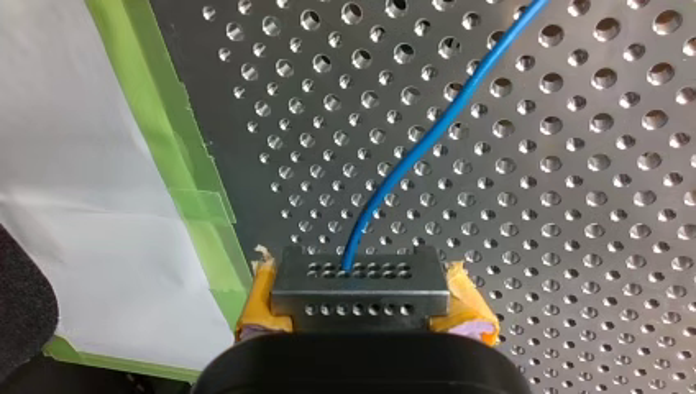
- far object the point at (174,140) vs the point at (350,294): the point at (174,140)
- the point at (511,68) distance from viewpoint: 210 mm
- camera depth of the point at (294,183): 288 mm
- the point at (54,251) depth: 454 mm
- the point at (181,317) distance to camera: 425 mm
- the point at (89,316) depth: 492 mm
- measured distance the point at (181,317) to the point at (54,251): 139 mm
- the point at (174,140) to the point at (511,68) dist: 194 mm
